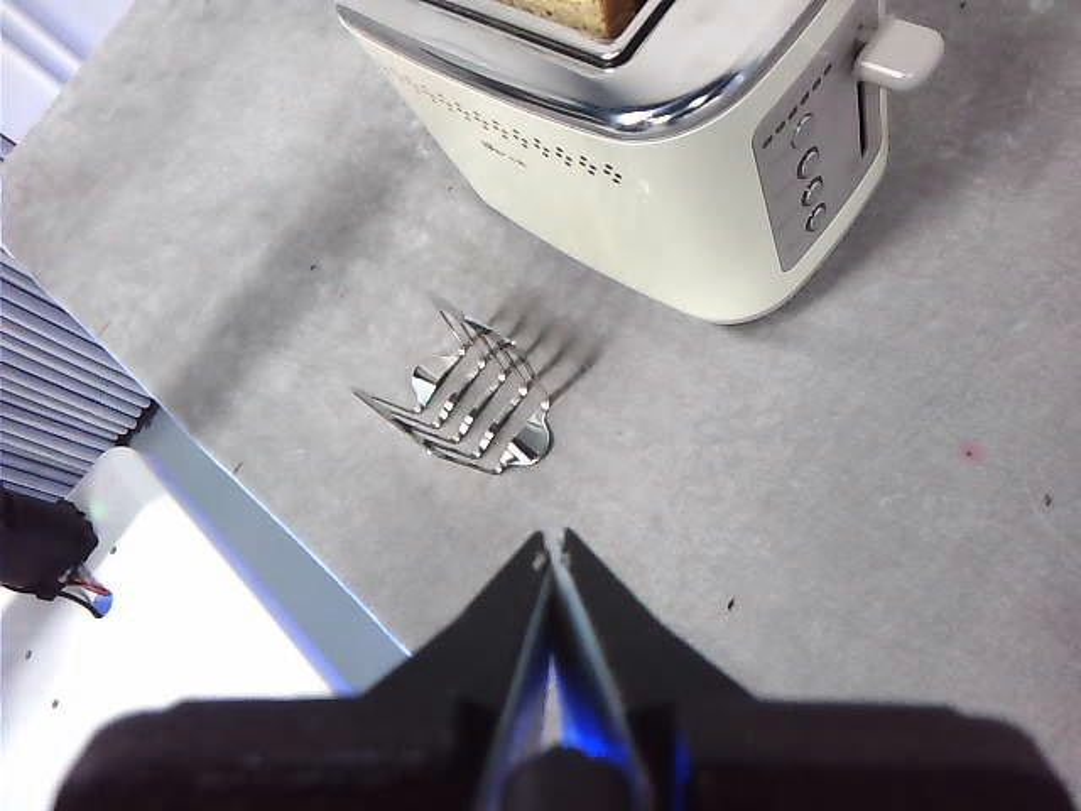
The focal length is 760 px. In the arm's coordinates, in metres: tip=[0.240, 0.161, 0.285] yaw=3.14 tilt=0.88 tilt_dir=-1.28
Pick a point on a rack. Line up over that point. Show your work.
Rack: pixel (473, 402)
Where the gripper would land: (743, 715)
Gap right in the picture: about -0.145 m
Gap up in the picture: about 0.182 m
Picture right, in the arm's axes = (cos(yaw), sin(yaw)) = (cos(3.14), sin(3.14)) = (-1.000, 0.002)
Picture up, in the arm's axes = (-sin(yaw), cos(yaw)) = (-0.002, -1.000)
Move = gap right * picture right + gap up * picture up = -0.145 * (-1.000, 0.002) + 0.182 * (-0.002, -1.000) = (0.145, -0.182) m
Target = tip + move = (0.240, 0.161) + (0.145, -0.182) = (0.385, -0.021) m
Distance to move = sqrt(0.145^2 + (-0.182)^2) = 0.233 m
Lined up to begin with (within 0.02 m)? 0.233 >= 0.02, so no
